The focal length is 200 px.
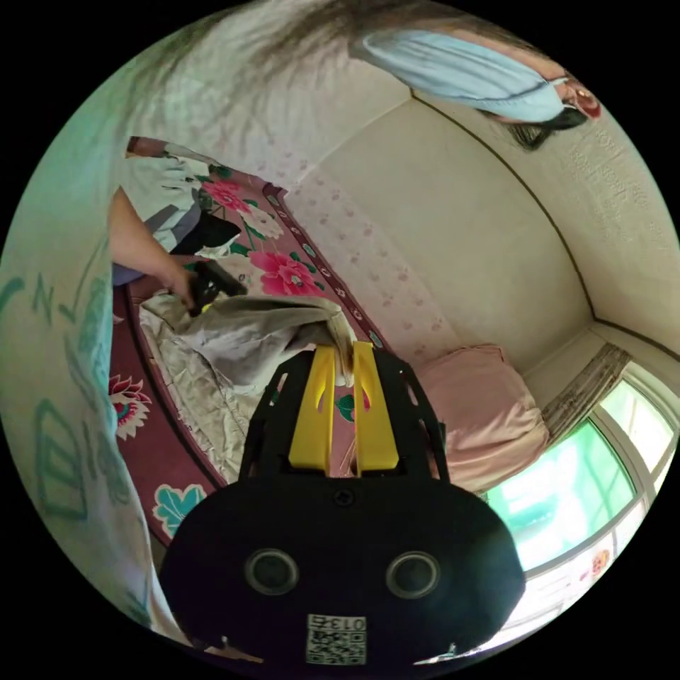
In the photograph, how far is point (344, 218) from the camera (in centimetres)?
175.9

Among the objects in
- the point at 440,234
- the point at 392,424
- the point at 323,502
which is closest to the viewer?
the point at 323,502

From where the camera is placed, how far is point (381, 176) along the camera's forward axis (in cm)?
148.7

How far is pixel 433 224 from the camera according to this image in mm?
1497

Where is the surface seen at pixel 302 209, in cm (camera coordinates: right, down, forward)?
(-41.8, -149.2, 185.6)

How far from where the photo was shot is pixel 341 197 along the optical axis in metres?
1.687

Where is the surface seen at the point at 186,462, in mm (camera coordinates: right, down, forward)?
(-450, 337, 415)

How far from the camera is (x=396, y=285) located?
6.009 ft

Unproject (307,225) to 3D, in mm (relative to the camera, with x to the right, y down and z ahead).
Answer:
(-368, -1299, 1906)

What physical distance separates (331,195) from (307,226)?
41.7 centimetres

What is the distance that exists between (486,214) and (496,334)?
112.5cm

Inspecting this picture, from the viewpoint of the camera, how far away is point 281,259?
4.454 ft

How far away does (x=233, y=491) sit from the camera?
4.4 centimetres

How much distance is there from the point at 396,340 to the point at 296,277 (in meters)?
1.180

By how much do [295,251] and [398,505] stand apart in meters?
1.813

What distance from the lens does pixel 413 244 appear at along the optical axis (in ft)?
5.352

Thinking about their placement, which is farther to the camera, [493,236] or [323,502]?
[493,236]

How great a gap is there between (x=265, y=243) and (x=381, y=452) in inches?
62.05

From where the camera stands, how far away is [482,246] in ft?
4.545

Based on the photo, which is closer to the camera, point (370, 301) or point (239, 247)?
point (239, 247)

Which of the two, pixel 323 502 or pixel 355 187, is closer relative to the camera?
pixel 323 502

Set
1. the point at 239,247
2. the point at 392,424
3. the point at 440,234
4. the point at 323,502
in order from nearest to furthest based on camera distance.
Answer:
the point at 323,502
the point at 392,424
the point at 239,247
the point at 440,234

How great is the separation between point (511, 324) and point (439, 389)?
3.264 feet
